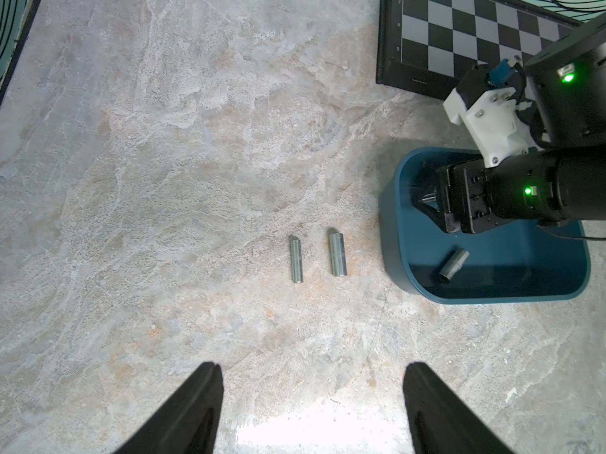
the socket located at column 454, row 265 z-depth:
31.2 centimeters
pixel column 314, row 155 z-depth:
33.7 centimeters
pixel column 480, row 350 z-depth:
30.8 centimeters
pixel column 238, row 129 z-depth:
32.9 centimeters
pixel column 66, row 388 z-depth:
24.5 centimeters
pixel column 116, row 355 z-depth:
25.7 centimeters
